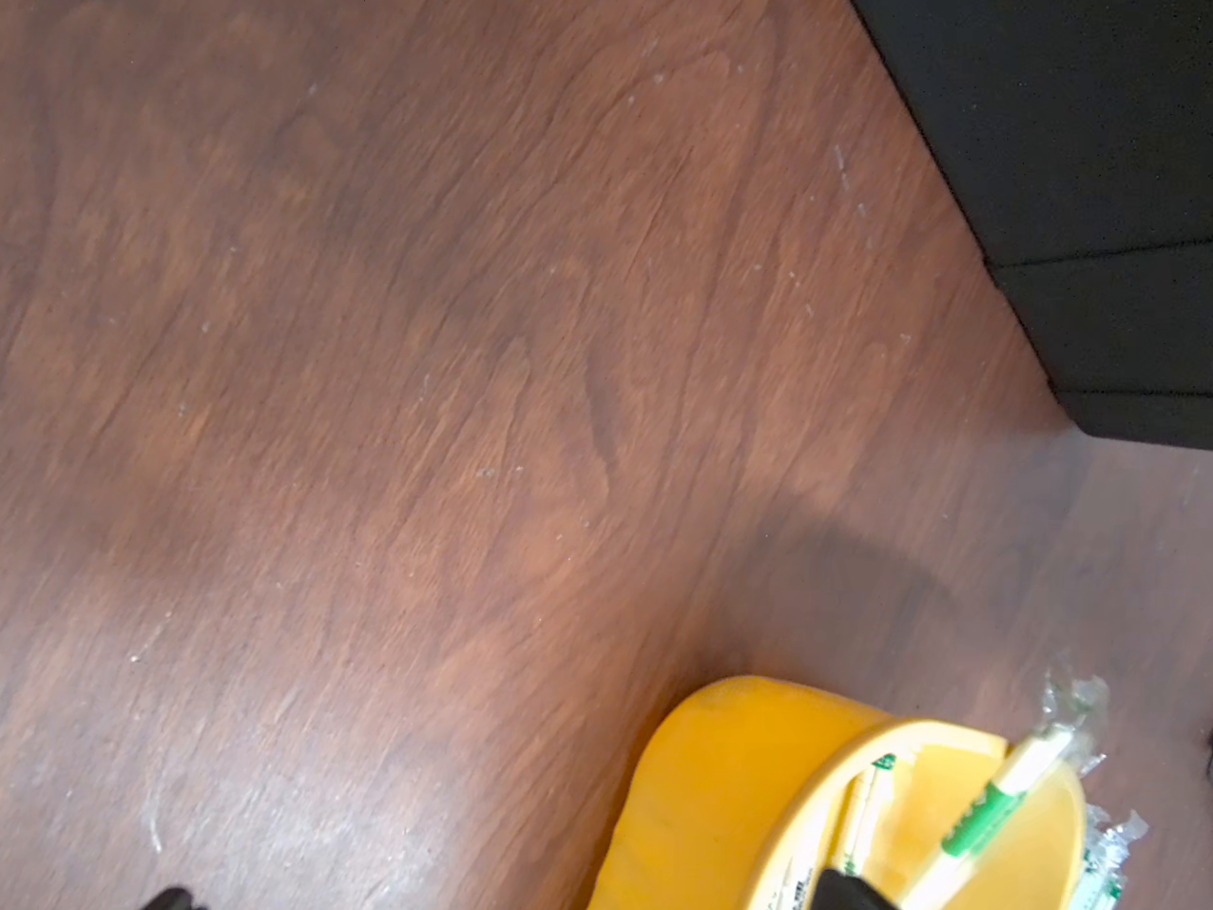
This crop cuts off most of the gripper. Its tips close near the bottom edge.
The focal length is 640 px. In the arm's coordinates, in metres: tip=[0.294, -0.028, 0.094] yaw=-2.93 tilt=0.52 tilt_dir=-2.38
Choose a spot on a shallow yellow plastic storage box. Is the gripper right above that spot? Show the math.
Shallow yellow plastic storage box: at (750, 762)
Spot straight below the gripper: (385, 680)
Error right in the image ≈ 0.087 m
Error up in the image ≈ -0.023 m
Image right, in the arm's axes = (cos(yaw), sin(yaw)) = (cos(-2.93), sin(-2.93)) = (-0.978, -0.210)
Image up, in the arm's axes = (-sin(yaw), cos(yaw)) = (0.210, -0.978)
Move = error right × image right + error up × image up = 0.087 × (-0.978, -0.210) + (-0.023) × (0.210, -0.978) = (-0.090, 0.004) m
Goal = tip + move = (0.294, -0.028) + (-0.090, 0.004) = (0.204, -0.024) m
Distance to move = √((-0.090)² + 0.004²) = 0.090 m
Lined up (within 0.02 m)? 0.090 ≥ 0.02, so no
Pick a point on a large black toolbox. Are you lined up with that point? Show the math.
Large black toolbox: at (1181, 115)
Spot straight below the gripper: (385, 680)
Error right in the image ≈ 0.186 m
Error up in the image ≈ 0.130 m
Image right, in the arm's axes = (cos(yaw), sin(yaw)) = (cos(-2.93), sin(-2.93)) = (-0.978, -0.210)
Image up, in the arm's axes = (-sin(yaw), cos(yaw)) = (0.210, -0.978)
Move = error right × image right + error up × image up = 0.186 × (-0.978, -0.210) + 0.130 × (0.210, -0.978) = (-0.155, -0.166) m
Goal = tip + move = (0.294, -0.028) + (-0.155, -0.166) = (0.139, -0.194) m
Distance to move = √((-0.155)² + (-0.166)²) = 0.227 m
Lined up (within 0.02 m)? 0.227 ≥ 0.02, so no
